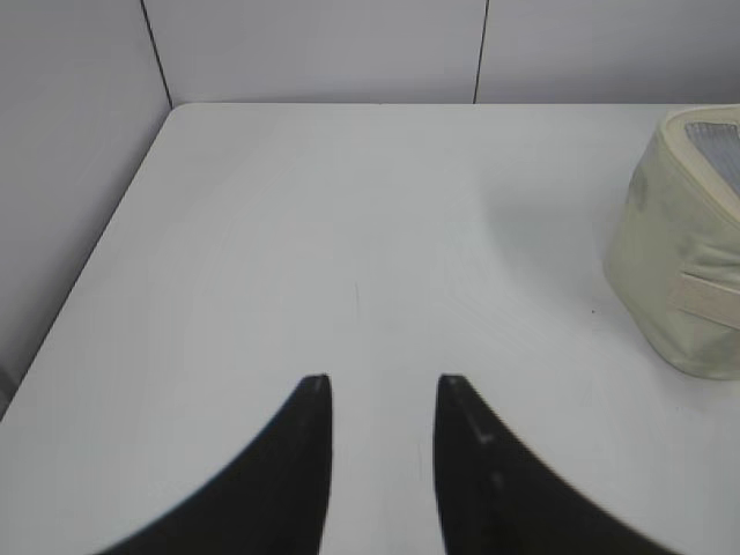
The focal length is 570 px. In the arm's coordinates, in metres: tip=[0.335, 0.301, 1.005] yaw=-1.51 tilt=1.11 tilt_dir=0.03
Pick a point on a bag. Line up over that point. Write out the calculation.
Bag: at (685, 243)
Spot straight below the gripper: below the picture
Offset right in the picture ≈ 0.207 m
Offset up in the picture ≈ 0.206 m
Picture right, in the arm's axes = (cos(yaw), sin(yaw)) = (cos(-1.51), sin(-1.51)) = (0.061, -0.998)
Picture up, in the arm's axes = (-sin(yaw), cos(yaw)) = (0.998, 0.061)
Move = offset right * picture right + offset up * picture up = 0.207 * (0.061, -0.998) + 0.206 * (0.998, 0.061) = (0.218, -0.194) m
Goal = tip + move = (0.335, 0.301) + (0.218, -0.194) = (0.553, 0.107) m
Length of the move = sqrt(0.218^2 + (-0.194)^2) = 0.292 m
Lined up already (within 0.02 m)? 0.292 >= 0.02, so no
